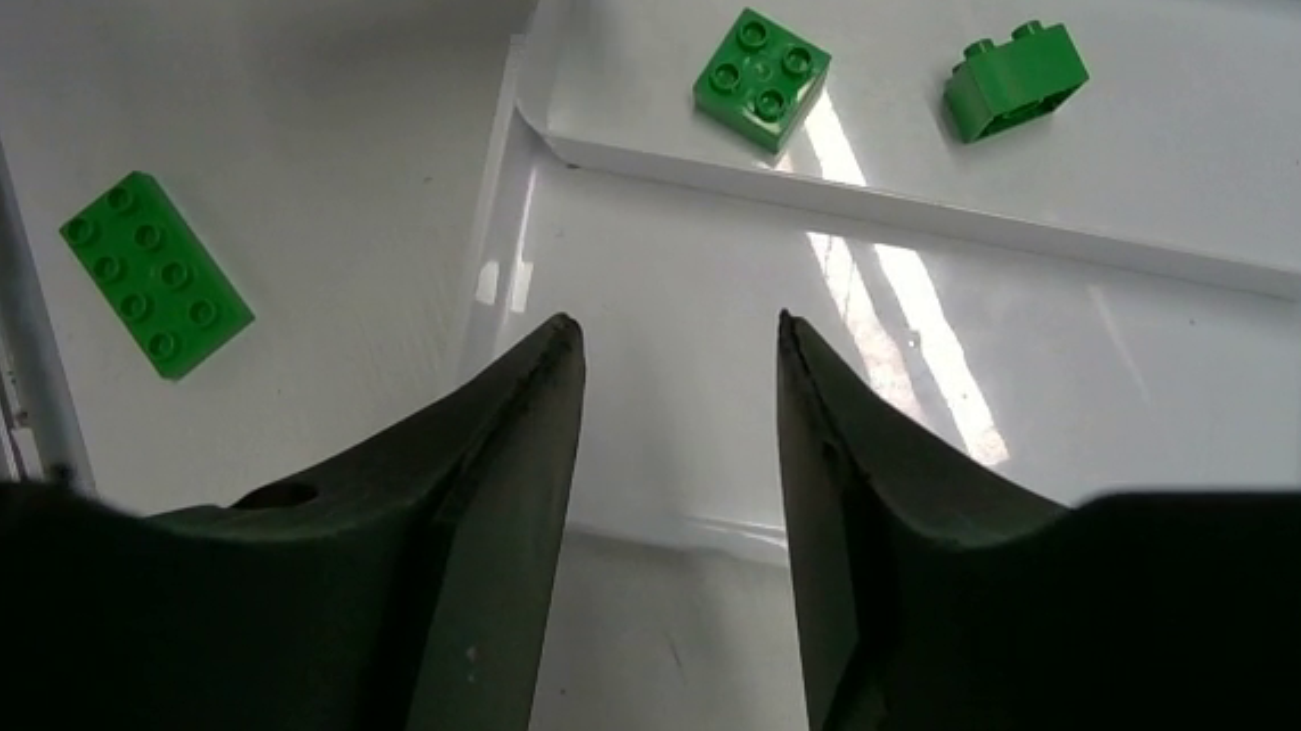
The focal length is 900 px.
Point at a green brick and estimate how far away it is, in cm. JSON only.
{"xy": [172, 294], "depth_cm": 28.6}
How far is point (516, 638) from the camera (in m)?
0.104
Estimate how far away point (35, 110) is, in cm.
30.7
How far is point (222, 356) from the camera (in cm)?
29.1
